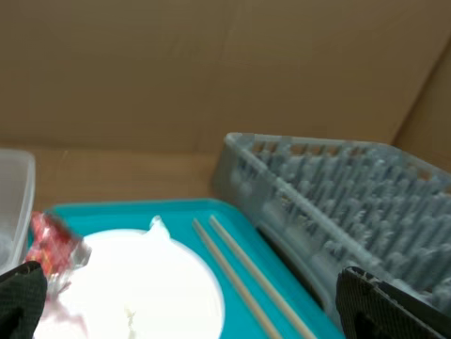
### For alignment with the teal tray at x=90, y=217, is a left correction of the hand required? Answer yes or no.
yes

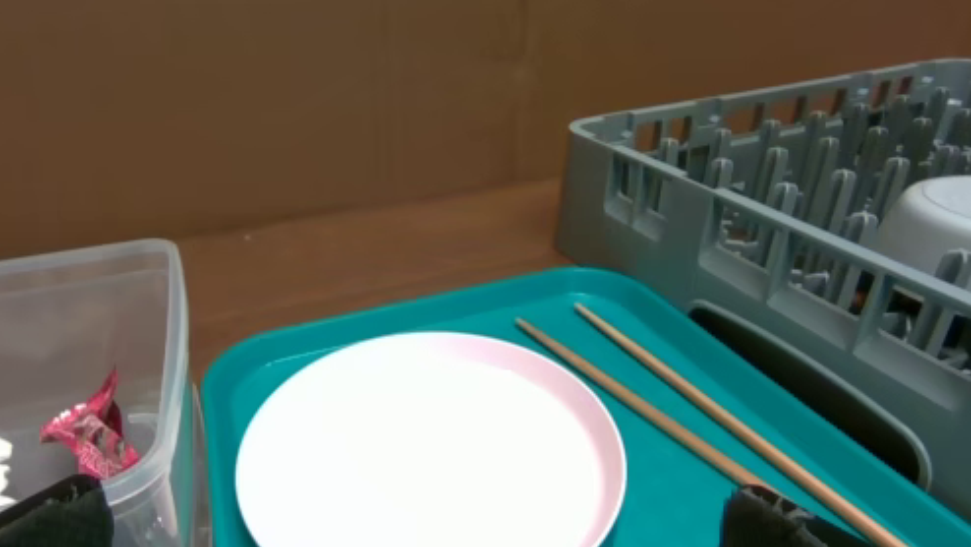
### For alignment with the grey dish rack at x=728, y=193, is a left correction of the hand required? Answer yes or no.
no

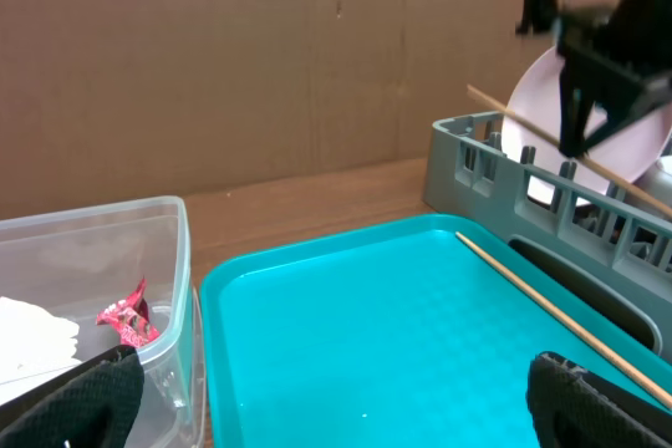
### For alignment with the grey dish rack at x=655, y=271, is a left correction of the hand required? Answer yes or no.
no

